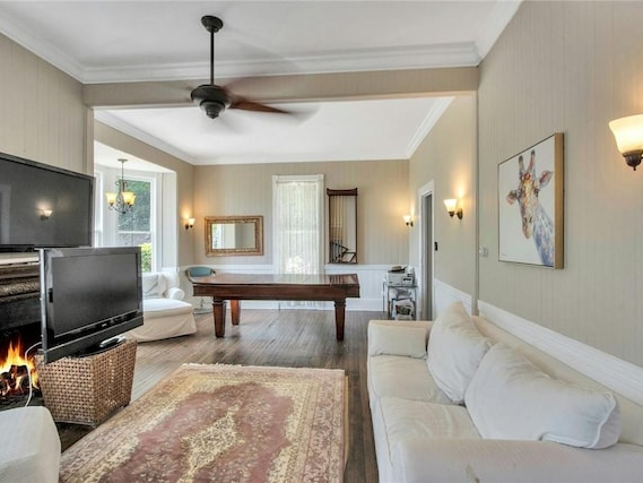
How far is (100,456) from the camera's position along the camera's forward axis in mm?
1980

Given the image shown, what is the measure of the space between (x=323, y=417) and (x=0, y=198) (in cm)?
273

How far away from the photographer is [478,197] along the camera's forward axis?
9.66 ft

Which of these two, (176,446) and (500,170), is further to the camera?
(500,170)

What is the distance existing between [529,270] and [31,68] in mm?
4034

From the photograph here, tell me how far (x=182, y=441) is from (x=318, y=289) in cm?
222

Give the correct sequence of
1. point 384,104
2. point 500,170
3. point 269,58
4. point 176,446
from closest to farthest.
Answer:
point 176,446
point 500,170
point 269,58
point 384,104

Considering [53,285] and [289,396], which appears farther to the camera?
[289,396]

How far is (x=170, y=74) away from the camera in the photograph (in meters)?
3.18

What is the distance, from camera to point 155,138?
16.9 ft

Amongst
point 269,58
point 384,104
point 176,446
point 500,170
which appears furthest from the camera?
point 384,104

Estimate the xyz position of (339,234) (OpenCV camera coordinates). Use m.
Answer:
(0.33, -0.13, 6.30)

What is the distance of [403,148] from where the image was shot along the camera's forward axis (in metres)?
5.88

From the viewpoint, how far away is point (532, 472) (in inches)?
42.0

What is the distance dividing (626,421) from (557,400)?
0.82 ft

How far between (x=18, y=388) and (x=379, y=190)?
5445 mm

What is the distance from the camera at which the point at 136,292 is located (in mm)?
2915

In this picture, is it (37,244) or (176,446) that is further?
(37,244)

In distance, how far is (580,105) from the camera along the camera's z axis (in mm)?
1619

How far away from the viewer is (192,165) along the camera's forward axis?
6.55m

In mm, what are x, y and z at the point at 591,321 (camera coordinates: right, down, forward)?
(1237, 367, 1568)

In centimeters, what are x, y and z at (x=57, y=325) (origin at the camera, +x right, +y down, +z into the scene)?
(-173, 55, 217)

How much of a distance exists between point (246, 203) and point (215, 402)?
441cm
